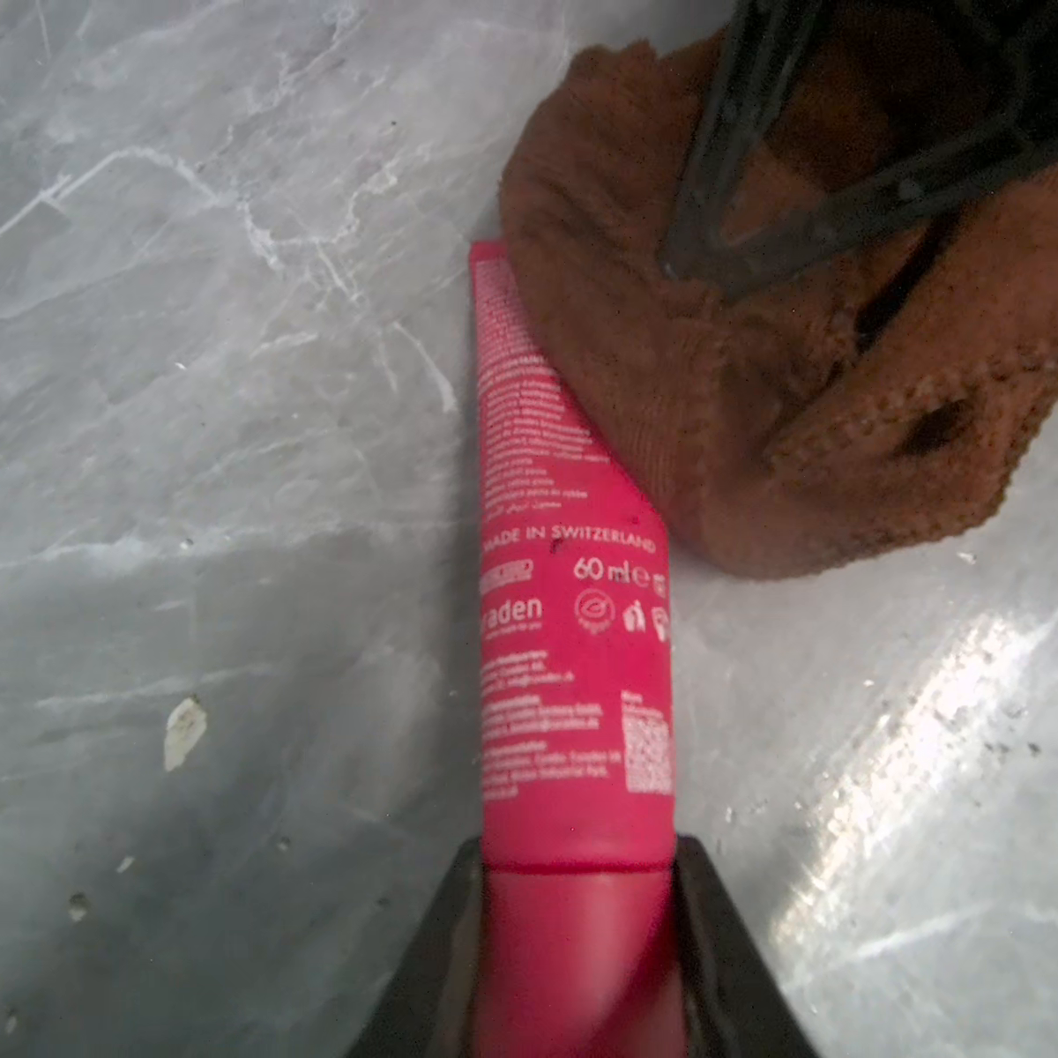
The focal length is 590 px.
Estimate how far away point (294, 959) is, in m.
0.114
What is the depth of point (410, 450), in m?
0.134
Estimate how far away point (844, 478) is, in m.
0.109
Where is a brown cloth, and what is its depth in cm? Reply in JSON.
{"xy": [810, 453], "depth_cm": 10.7}
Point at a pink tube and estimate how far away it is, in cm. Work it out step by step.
Position in the image: (576, 651)
Edge pixels: (481, 650), (670, 649)
Apparent size = √((670 - 481)² + (650 - 649)²) = 189 px
Real size ≈ 3.2 cm
Distance from the camera = focal length · real size / apparent size = 590 · 3.2 / 189 = 10.0 cm
